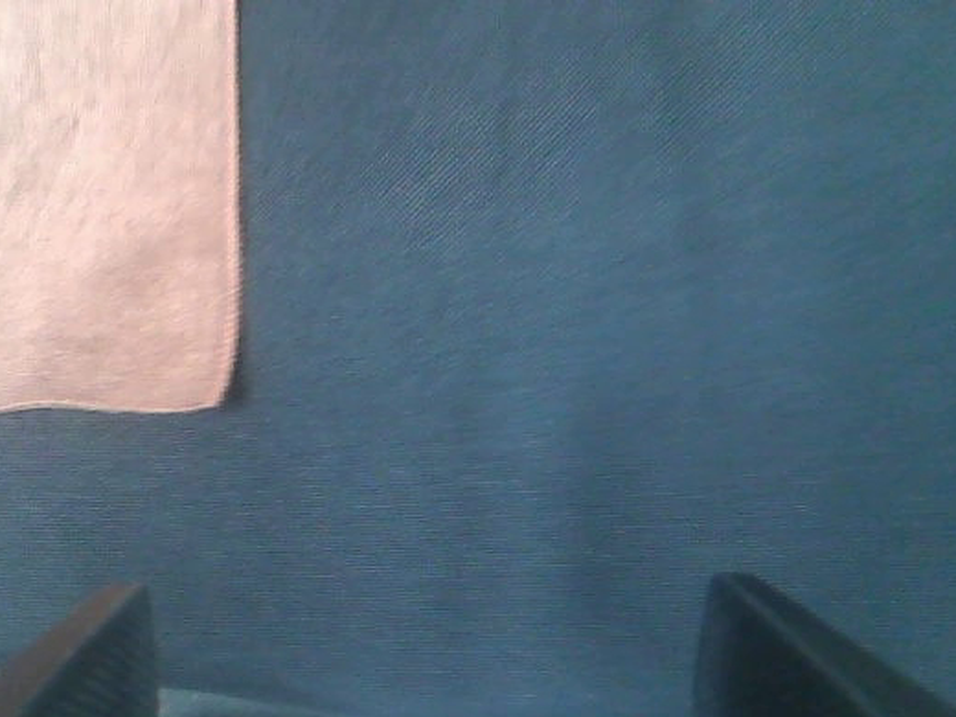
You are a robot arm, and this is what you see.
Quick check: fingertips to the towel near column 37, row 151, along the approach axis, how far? 26.5 cm
